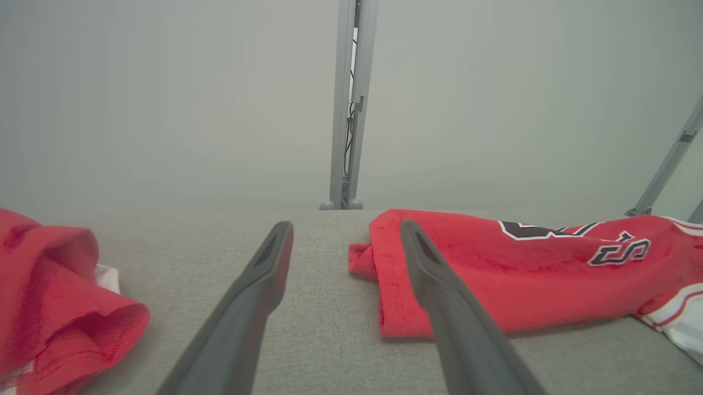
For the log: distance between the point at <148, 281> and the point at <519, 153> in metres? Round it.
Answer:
0.83 m
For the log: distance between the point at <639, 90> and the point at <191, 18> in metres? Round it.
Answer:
1.07 m
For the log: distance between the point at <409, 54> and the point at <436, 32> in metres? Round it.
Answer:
0.07 m
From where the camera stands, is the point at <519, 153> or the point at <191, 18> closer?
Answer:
the point at <191, 18>
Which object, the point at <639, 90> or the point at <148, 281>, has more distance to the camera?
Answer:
the point at <639, 90>
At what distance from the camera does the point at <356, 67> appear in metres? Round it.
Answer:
0.57 m
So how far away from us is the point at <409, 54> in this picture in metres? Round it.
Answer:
0.57 m
